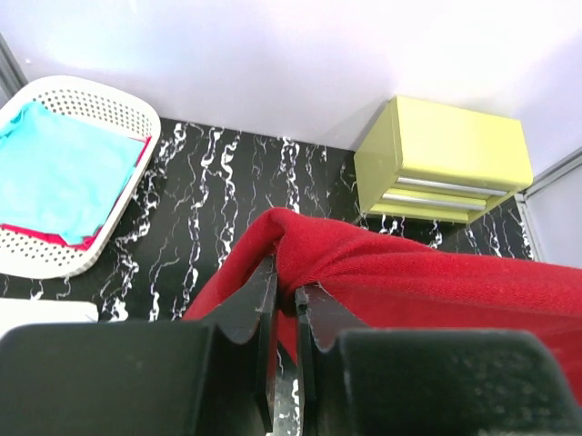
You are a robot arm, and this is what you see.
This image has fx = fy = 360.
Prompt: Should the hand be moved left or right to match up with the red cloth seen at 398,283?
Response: Right

